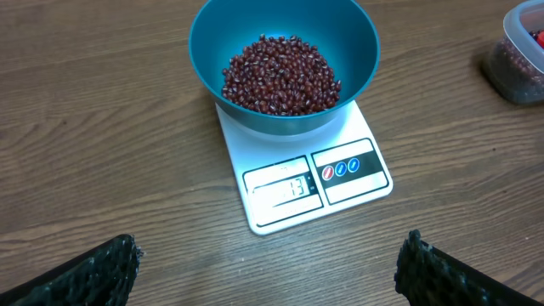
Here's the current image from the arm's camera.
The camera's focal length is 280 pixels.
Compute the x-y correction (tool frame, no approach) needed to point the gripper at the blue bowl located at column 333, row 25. Right by 6.4 centimeters; up by 6.6 centimeters
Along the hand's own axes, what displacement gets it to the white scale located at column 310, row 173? Right by 3.8 centimeters; down by 6.8 centimeters; forward by 17.0 centimeters
